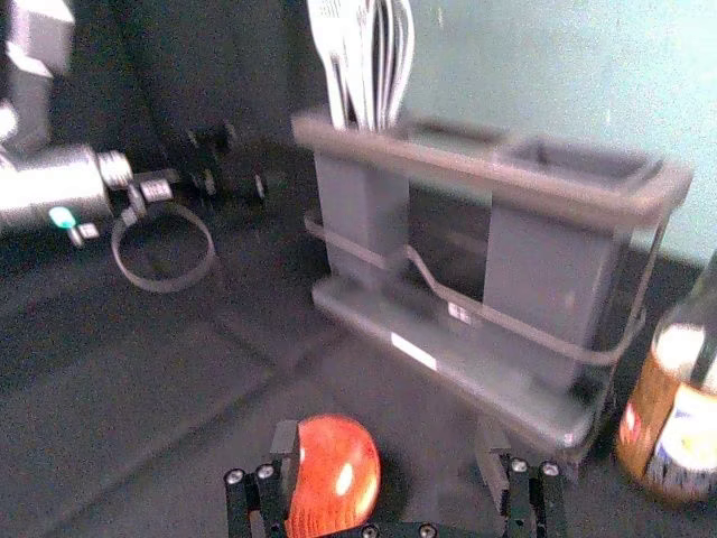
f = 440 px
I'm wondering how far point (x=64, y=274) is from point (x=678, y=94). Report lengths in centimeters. It comes to 79.7 centimeters.
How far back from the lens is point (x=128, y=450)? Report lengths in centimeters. I'd estimate 28.3 centimeters.
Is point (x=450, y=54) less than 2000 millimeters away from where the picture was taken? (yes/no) Yes
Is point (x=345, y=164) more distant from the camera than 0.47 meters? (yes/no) No
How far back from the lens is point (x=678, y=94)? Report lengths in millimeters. 595 millimeters.
